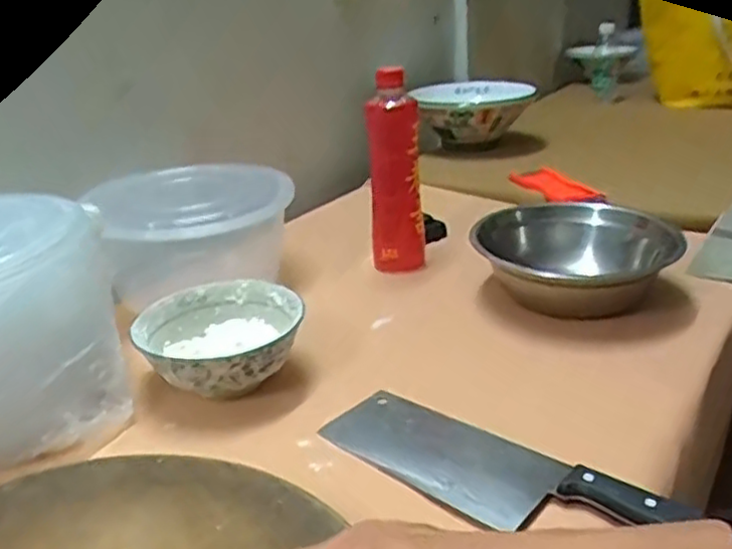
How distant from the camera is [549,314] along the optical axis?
72.0 cm

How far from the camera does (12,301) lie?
51.5 centimetres

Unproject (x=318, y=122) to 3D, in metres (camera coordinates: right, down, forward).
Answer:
(-0.082, -0.261, 1.219)

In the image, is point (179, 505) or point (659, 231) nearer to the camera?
point (179, 505)

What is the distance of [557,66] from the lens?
1.809 m

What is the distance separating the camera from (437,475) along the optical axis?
0.499 meters

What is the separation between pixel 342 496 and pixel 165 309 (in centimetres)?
26.4

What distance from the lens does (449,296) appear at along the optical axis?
2.566ft

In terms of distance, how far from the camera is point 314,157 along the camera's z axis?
127.8 cm

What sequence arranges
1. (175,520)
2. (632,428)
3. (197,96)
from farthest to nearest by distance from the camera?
(197,96) > (632,428) > (175,520)

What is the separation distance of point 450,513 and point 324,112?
847 millimetres

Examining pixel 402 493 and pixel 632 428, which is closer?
pixel 402 493

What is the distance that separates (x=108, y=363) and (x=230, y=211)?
259 mm

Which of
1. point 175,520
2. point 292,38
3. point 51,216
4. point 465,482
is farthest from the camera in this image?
point 292,38

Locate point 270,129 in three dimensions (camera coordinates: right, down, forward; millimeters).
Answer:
(-172, -263, 1291)

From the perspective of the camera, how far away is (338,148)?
1232mm

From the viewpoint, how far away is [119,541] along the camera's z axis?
41.6 centimetres

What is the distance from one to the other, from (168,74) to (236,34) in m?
0.185

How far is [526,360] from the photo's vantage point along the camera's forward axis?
708 millimetres

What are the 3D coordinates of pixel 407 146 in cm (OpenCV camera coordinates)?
(4.7, -14.5, 80.5)

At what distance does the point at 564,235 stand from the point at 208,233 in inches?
15.95

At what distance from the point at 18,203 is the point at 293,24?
0.635m
